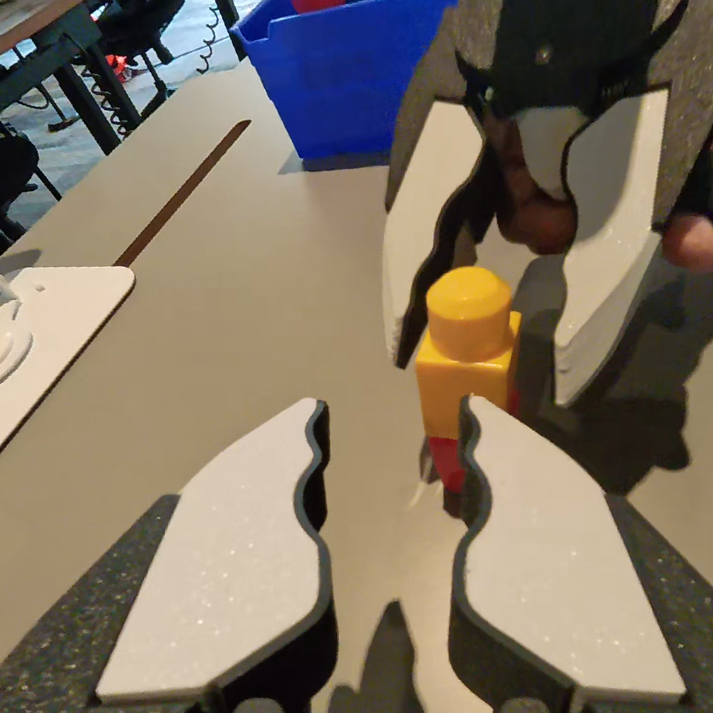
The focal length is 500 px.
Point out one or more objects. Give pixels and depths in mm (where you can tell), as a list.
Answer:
- red block (447, 459)
- blue bin (348, 68): 427 mm
- grey worktop (250, 302): 371 mm

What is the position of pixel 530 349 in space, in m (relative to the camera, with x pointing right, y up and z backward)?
(0.095, 0.002, -0.269)

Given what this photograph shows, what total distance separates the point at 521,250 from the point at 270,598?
0.988 ft

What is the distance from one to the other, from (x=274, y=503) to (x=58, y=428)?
0.300 meters

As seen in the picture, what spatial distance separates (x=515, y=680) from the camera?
0.194 feet

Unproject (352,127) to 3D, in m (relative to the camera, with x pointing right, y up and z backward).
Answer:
(0.001, 0.183, -0.465)

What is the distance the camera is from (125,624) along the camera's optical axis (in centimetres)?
6.7

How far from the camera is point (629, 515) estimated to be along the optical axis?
0.274 ft

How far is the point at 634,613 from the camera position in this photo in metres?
0.064

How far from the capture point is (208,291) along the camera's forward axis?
0.399 metres

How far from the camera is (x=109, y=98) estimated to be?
7.977 feet

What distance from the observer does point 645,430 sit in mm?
214

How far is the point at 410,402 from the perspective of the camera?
10.46 inches
